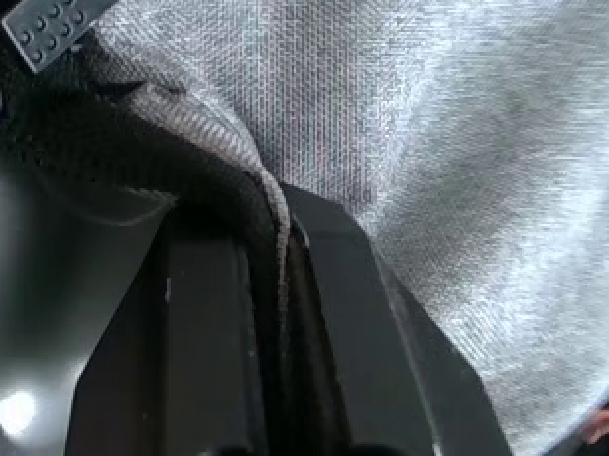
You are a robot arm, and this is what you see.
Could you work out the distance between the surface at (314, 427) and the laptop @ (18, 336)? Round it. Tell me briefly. ~5 cm
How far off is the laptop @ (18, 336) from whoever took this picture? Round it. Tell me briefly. 10 cm.
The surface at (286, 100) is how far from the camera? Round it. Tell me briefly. Looks like 10 cm.
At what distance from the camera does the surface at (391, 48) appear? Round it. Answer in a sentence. It's roughly 11 cm from the lens.
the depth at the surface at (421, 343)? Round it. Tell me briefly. Roughly 7 cm.
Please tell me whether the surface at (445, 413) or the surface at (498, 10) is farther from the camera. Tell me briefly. The surface at (498, 10), I'd say.
